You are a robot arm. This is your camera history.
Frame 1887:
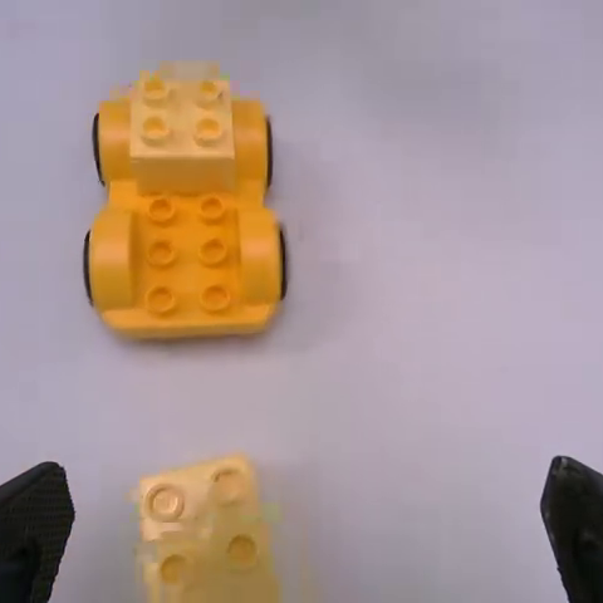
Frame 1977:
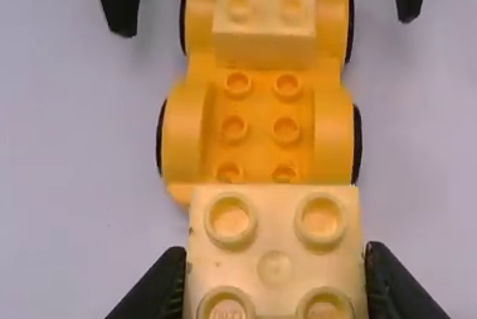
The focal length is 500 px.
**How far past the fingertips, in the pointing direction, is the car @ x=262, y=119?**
around 2.5 in

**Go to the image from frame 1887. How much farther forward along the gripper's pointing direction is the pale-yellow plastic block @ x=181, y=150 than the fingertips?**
around 3.3 in

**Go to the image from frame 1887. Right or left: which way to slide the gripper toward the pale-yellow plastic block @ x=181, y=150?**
left

